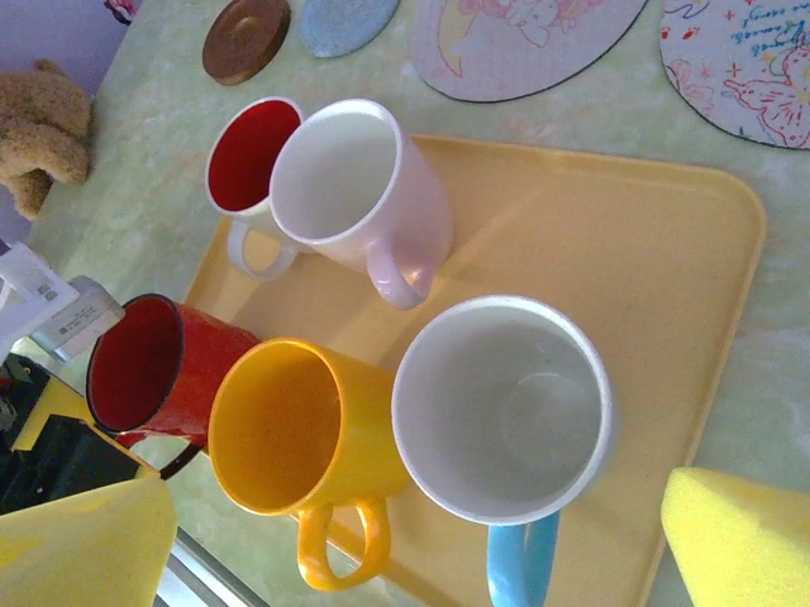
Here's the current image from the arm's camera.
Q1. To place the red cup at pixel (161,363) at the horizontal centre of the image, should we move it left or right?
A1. right

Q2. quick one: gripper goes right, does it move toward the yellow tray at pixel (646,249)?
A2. yes

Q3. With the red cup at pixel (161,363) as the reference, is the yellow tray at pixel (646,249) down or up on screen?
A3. up

